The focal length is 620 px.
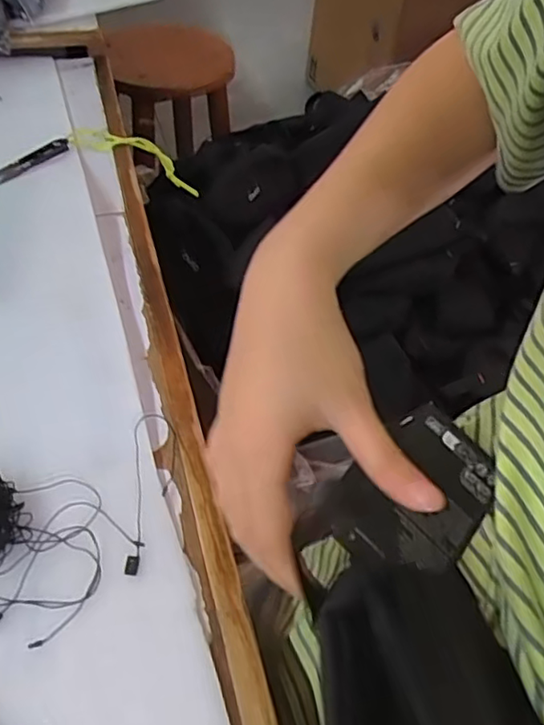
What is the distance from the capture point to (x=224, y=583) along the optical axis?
35.0 cm

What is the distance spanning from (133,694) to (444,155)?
1.046 ft

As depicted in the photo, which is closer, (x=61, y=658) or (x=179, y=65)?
(x=61, y=658)

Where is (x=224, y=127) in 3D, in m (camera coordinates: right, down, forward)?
(-0.102, -0.500, 1.306)

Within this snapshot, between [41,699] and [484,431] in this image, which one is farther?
[484,431]

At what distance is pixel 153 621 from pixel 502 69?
32.2cm

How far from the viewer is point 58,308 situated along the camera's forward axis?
18.25 inches

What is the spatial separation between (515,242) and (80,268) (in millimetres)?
588

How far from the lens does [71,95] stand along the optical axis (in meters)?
0.709

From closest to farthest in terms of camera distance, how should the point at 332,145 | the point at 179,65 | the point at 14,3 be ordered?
the point at 14,3
the point at 332,145
the point at 179,65

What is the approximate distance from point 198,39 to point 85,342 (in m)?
0.898

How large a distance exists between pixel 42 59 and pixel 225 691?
27.96 inches

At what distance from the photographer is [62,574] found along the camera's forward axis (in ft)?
1.091

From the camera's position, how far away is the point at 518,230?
0.826 metres

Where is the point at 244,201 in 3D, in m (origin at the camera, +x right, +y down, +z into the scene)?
(-0.036, -0.206, 0.792)

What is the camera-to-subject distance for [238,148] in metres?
0.939

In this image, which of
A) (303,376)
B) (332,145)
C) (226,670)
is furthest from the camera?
(332,145)

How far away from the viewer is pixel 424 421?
31.1 cm

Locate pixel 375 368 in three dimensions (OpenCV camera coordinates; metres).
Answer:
(0.124, 0.007, 0.775)

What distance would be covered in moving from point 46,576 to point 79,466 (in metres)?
0.069

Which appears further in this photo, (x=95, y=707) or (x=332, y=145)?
(x=332, y=145)

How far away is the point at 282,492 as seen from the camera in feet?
0.923

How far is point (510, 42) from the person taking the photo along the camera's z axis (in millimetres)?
290
